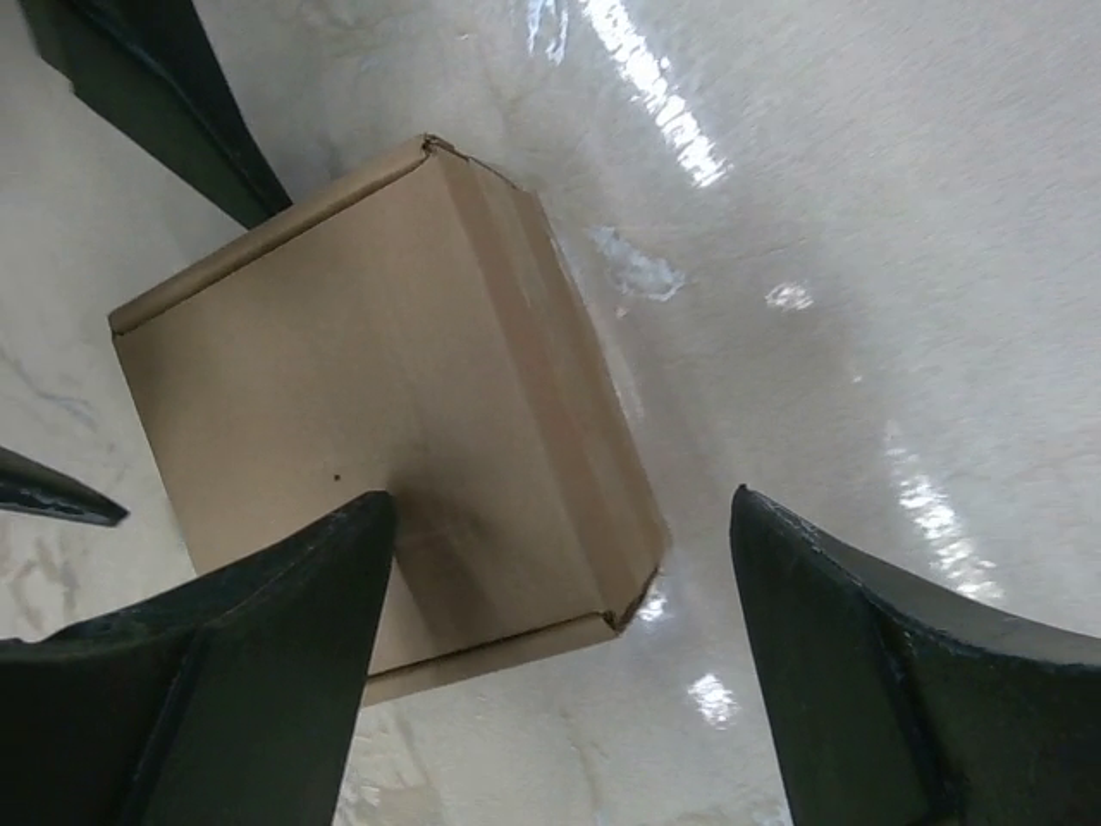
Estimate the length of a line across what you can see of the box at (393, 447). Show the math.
Physical size ≈ 11.1 cm
Opposite edges: (301, 203), (478, 672)
Size in the image = √((478 - 301)² + (672 - 203)²) = 501 px
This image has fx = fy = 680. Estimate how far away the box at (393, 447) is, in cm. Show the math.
Distance = focal length · physical size / size in the image = 680 · 11.1 / 501 = 15.1 cm
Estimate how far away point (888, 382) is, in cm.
17.3
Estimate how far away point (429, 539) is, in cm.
14.9
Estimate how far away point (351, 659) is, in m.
0.12
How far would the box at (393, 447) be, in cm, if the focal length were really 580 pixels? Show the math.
Distance = focal length · physical size / size in the image = 580 · 11.1 / 501 = 12.9 cm
